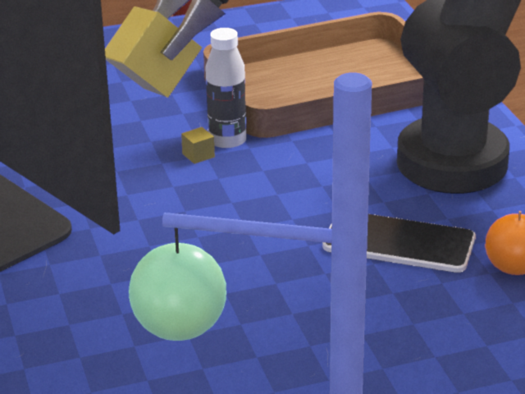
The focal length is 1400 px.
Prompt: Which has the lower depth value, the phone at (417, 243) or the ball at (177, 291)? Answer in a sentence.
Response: Between the phone at (417, 243) and the ball at (177, 291), the one more in the foreground is the ball.

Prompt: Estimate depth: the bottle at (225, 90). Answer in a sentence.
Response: The bottle at (225, 90) appears at a camera distance of 1.60 m.

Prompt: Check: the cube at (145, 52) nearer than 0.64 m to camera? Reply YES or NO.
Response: NO

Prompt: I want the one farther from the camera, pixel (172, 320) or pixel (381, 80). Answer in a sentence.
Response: Of pixel (172, 320) and pixel (381, 80), the more remote from the camera is pixel (381, 80).

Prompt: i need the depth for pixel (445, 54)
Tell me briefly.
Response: Pixel (445, 54) is at a depth of 1.46 m.

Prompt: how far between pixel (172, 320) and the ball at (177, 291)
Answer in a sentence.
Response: The 3D distance between pixel (172, 320) and the ball at (177, 291) comes to 0.02 m.

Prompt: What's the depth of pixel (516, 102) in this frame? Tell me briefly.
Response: Pixel (516, 102) is at a depth of 3.01 m.

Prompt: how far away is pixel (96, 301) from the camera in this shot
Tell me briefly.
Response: Pixel (96, 301) appears at a camera distance of 1.39 m.

